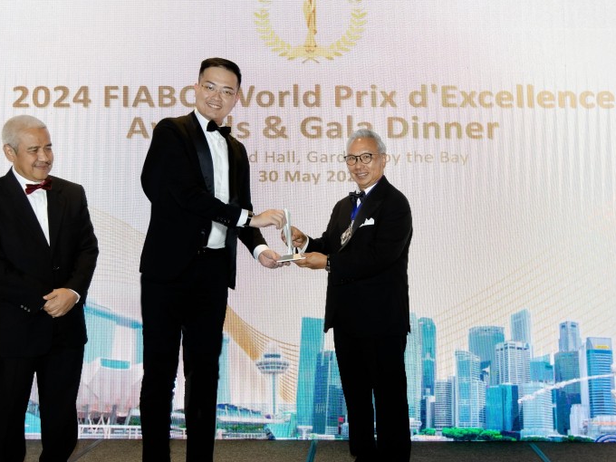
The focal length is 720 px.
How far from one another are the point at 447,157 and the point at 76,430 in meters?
2.48

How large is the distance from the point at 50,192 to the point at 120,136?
1342 mm

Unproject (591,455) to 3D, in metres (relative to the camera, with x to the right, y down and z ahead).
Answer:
(1.48, 1.17, 3.72)

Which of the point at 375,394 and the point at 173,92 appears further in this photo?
the point at 173,92

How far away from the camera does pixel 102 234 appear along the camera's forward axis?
422cm

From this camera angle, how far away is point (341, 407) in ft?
13.4

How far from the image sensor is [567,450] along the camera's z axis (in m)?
3.82

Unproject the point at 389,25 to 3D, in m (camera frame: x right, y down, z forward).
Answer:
(0.48, -1.20, 4.21)

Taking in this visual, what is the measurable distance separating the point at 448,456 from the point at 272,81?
7.60 ft

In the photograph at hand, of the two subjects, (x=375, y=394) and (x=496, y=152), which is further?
(x=496, y=152)

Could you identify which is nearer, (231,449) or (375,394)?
(375,394)

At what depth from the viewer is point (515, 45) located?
4.20 meters

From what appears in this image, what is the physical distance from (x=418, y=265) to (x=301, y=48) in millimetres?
1448

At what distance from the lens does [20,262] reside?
9.38 ft

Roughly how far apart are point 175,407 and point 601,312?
2.52 m

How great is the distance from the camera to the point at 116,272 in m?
4.19

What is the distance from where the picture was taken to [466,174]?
4.16m

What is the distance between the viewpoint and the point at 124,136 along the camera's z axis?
424cm

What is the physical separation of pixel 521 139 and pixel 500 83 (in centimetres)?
35

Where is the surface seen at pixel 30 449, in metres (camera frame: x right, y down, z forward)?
(-1.50, 1.18, 3.86)

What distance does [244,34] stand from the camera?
4250 millimetres
